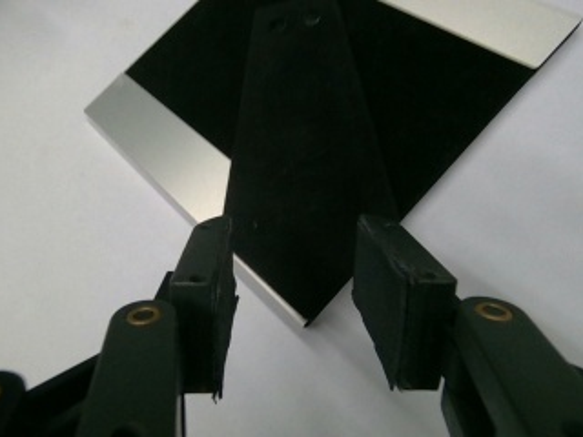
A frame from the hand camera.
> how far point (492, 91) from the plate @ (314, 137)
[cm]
7.1cm
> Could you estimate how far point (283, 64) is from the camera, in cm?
18.0cm
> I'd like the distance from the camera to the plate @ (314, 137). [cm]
16.4cm
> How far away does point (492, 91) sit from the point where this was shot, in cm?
16.0cm
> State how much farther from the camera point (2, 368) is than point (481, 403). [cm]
9.3cm
